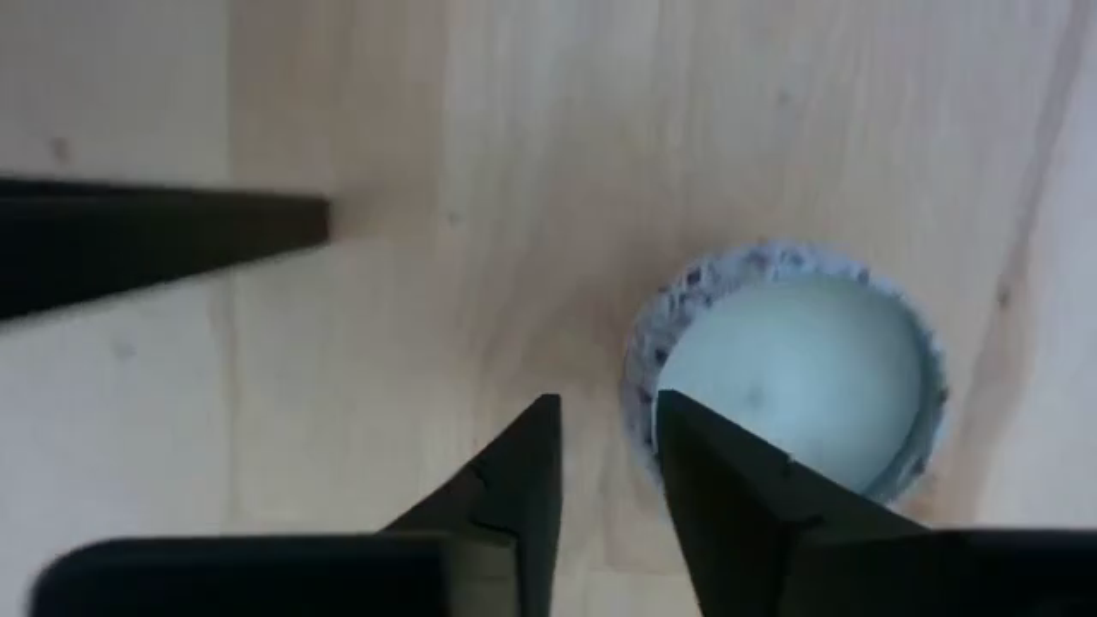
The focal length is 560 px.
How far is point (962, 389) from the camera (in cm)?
14.6
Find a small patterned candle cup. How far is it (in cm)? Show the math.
Position in the image: (791, 273)
Edge pixels: (627, 356), (943, 381)
Size in the image = √((943 - 627)² + (381 - 356)²) = 317 px
Actual size ≈ 6.1 cm
Distance from the camera = focal length × actual size / size in the image = 560 × 6.1 / 317 = 10.8 cm
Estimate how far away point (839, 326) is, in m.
0.112
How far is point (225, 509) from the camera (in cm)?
14.4
